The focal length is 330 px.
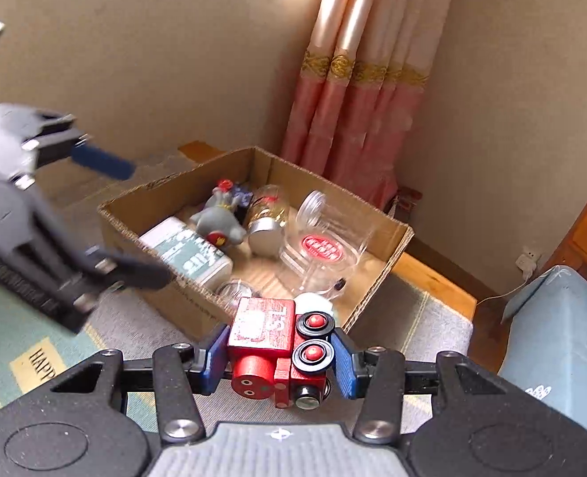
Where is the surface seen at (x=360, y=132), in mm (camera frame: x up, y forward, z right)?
(269, 802, 172)

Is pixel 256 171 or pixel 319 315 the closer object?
pixel 319 315

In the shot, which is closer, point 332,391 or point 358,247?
point 332,391

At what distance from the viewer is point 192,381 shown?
92mm

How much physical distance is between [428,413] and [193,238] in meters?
0.295

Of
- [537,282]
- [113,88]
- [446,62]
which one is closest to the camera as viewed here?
[113,88]

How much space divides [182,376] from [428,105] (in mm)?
1319

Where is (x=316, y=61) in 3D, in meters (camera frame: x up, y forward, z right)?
(0.373, 0.625, 0.051)

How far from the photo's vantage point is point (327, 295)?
0.327 metres

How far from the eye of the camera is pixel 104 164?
0.212 metres

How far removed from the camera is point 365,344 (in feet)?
1.092

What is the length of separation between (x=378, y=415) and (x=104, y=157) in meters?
0.236

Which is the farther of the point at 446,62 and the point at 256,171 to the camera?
the point at 446,62

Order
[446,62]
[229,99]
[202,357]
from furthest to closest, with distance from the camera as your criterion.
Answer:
[446,62] > [229,99] > [202,357]

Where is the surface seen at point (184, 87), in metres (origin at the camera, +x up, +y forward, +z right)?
(0.261, 0.503, -0.183)

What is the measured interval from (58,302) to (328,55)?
0.675 metres

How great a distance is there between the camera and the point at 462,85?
1.027m

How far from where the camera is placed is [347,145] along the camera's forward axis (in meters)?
0.785

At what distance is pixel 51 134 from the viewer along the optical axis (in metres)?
0.177

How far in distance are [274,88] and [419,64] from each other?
47.6cm

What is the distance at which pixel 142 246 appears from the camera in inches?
10.27

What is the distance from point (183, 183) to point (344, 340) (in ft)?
1.038

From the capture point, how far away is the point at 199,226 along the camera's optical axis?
1.066 ft
